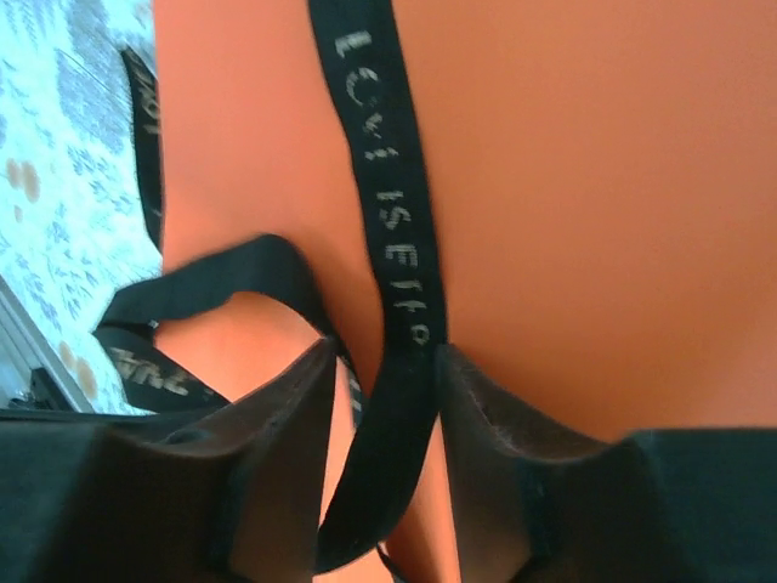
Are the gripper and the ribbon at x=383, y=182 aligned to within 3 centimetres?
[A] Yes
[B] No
[B]

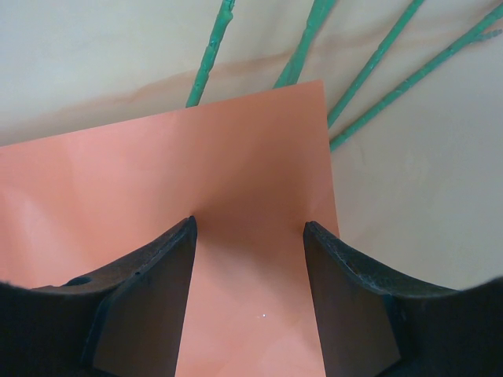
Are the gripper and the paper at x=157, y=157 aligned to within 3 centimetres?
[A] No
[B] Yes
[A]

